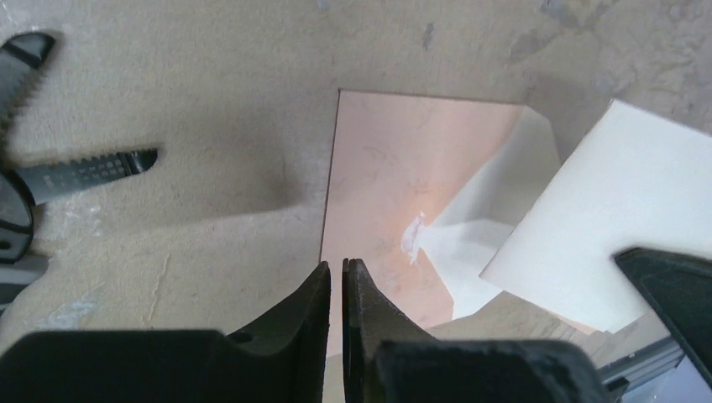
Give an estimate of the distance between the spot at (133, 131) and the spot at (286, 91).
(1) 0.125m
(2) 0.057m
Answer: (2) 0.057m
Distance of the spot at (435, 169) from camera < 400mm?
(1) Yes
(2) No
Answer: (1) Yes
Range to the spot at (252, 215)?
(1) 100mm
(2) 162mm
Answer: (2) 162mm
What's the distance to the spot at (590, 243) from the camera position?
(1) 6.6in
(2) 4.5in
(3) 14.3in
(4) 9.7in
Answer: (1) 6.6in
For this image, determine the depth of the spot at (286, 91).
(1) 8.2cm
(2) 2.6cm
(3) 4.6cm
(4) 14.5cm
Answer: (4) 14.5cm
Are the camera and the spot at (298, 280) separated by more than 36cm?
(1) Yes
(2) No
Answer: (2) No
